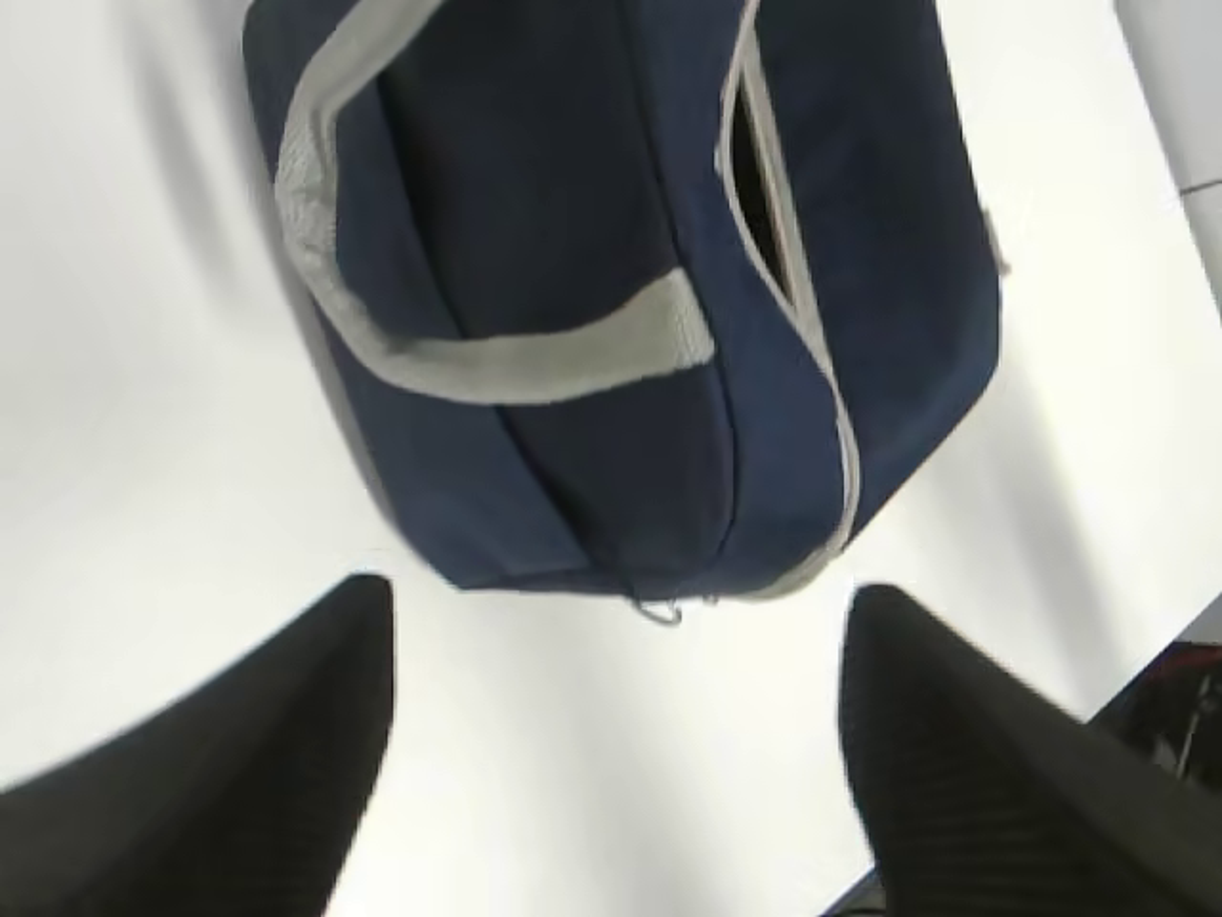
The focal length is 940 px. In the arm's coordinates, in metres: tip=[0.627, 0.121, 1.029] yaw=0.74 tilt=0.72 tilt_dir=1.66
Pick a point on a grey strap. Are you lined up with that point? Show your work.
Grey strap: at (655, 335)
Spot straight below the gripper: (281, 626)
Gap right in the image ≈ 0.043 m
Gap up in the image ≈ 0.068 m
Image right, in the arm's axes = (cos(yaw), sin(yaw)) = (cos(0.74), sin(0.74)) = (0.738, 0.674)
Image up, in the arm's axes = (-sin(yaw), cos(yaw)) = (-0.674, 0.738)
Move = gap right * image right + gap up * image up = 0.043 * (0.738, 0.674) + 0.068 * (-0.674, 0.738) = (-0.014, 0.079) m
Goal = tip + move = (0.627, 0.121) + (-0.014, 0.079) = (0.613, 0.200) m
Distance to move = sqrt((-0.014)^2 + 0.079^2) = 0.080 m
Lined up (within 0.02 m)? 0.080 >= 0.02, so no
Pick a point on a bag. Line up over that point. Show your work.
Bag: at (562, 211)
Spot straight below the gripper: (281, 626)
Gap right in the image ≈ 0.029 m
Gap up in the image ≈ 0.103 m
Image right, in the arm's axes = (cos(yaw), sin(yaw)) = (cos(0.74), sin(0.74)) = (0.738, 0.674)
Image up, in the arm's axes = (-sin(yaw), cos(yaw)) = (-0.674, 0.738)
Move = gap right * image right + gap up * image up = 0.029 * (0.738, 0.674) + 0.103 * (-0.674, 0.738) = (-0.048, 0.096) m
Goal = tip + move = (0.627, 0.121) + (-0.048, 0.096) = (0.579, 0.217) m
Distance to move = sqrt((-0.048)^2 + 0.096^2) = 0.107 m
Lined up before the move (within 0.02 m)? 0.107 >= 0.02, so no
